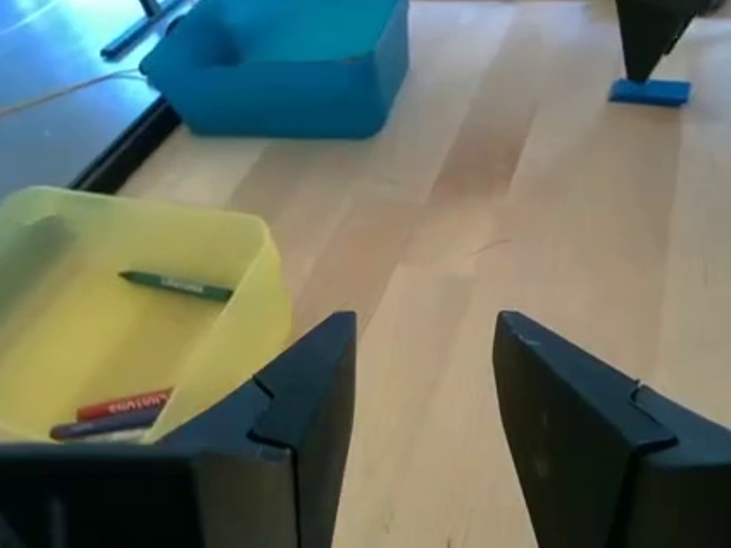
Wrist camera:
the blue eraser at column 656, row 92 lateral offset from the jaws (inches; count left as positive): -7
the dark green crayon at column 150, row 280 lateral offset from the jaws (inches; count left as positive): 6
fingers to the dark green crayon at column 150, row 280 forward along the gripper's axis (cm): 22
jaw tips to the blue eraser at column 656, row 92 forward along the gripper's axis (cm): 30
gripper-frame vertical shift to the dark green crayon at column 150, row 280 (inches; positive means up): -3
